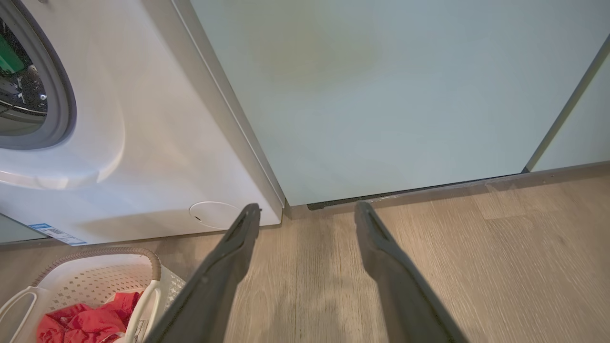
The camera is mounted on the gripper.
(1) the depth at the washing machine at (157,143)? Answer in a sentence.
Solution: The distance between the lens and the washing machine at (157,143) is 0.302m.
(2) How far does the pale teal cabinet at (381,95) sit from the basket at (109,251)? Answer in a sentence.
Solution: The basket at (109,251) and the pale teal cabinet at (381,95) are 0.489m apart.
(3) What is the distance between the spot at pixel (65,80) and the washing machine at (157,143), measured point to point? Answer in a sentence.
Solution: The direct distance between the spot at pixel (65,80) and the washing machine at (157,143) works out to 0.119m.
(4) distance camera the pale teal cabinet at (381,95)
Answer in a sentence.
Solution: From the viewpoint of this photo, the pale teal cabinet at (381,95) is 0.260m away.
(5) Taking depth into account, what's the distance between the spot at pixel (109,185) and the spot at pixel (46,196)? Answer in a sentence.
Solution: The direct distance between the spot at pixel (109,185) and the spot at pixel (46,196) works out to 0.156m.
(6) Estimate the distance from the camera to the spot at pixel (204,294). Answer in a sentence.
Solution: From the viewpoint of this photo, the spot at pixel (204,294) is 0.062m away.
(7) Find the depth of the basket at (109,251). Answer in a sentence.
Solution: The camera sees the basket at (109,251) at a depth of 0.384m.
